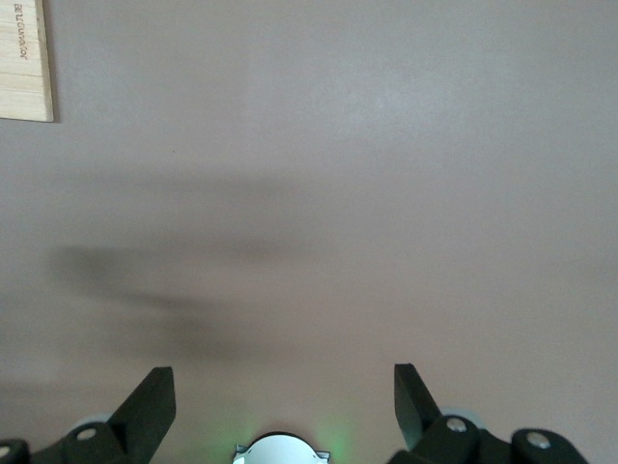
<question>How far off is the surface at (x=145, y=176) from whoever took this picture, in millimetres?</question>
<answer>592 millimetres</answer>
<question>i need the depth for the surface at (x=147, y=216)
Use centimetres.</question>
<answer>60.9 centimetres</answer>
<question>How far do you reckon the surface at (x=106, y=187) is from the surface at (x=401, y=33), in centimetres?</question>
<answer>50.9 centimetres</answer>
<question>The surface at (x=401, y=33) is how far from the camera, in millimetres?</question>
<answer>532 millimetres</answer>
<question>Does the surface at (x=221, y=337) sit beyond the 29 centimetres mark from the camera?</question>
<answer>yes</answer>
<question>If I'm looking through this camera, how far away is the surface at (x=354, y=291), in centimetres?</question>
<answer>63.7 centimetres</answer>
